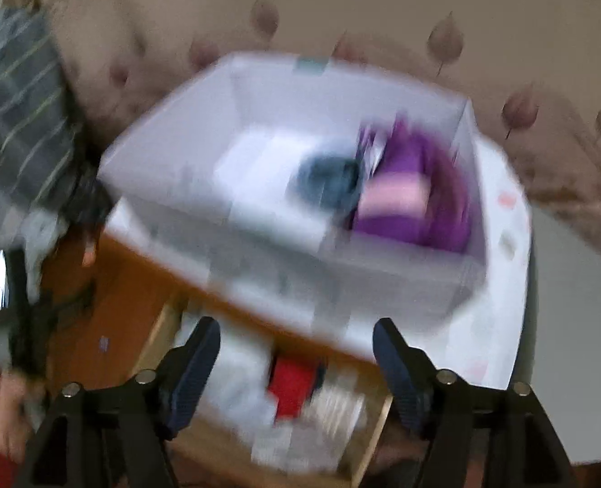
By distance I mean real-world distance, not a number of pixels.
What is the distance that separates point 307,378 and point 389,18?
0.520 meters

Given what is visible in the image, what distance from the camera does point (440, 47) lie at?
293mm

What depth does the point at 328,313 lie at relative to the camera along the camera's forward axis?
0.237m

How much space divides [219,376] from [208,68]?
56.8 centimetres

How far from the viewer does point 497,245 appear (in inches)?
10.71

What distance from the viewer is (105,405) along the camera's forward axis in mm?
59

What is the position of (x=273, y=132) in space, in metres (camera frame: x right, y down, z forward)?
(-0.038, -0.159, 0.373)

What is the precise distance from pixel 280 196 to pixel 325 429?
13.84 inches

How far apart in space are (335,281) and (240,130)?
29.7 centimetres

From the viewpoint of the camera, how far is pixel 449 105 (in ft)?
0.814

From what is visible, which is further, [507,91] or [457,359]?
[507,91]

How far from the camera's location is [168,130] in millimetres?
251

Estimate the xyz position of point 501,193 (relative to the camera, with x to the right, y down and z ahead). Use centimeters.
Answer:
(28.7, -7.3, 31.8)

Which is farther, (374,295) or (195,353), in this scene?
(374,295)

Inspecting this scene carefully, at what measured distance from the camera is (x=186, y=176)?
0.303 m

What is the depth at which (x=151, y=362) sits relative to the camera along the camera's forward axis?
37.1cm

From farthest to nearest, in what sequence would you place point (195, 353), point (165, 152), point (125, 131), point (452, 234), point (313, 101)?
point (125, 131)
point (313, 101)
point (165, 152)
point (452, 234)
point (195, 353)

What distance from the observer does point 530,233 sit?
1.027ft

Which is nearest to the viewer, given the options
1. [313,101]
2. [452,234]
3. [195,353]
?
[195,353]

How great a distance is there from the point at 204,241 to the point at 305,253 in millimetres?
89

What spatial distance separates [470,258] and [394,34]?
0.361m

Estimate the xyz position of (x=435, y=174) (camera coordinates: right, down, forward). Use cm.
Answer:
(9.2, -4.7, 16.9)
